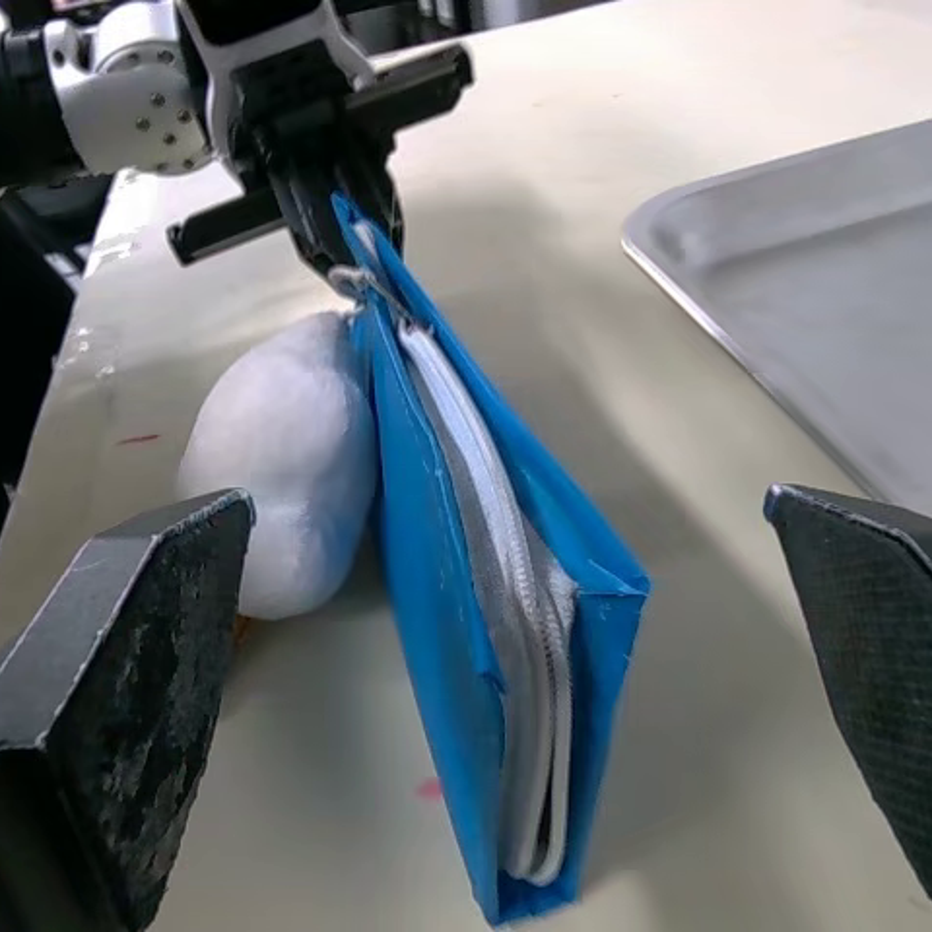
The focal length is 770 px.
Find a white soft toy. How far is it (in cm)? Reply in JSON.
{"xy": [284, 432], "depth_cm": 17.8}
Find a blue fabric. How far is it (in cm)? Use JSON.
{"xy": [599, 639], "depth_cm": 9.8}
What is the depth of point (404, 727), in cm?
17.6
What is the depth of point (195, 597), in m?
0.08
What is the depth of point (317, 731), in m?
0.18
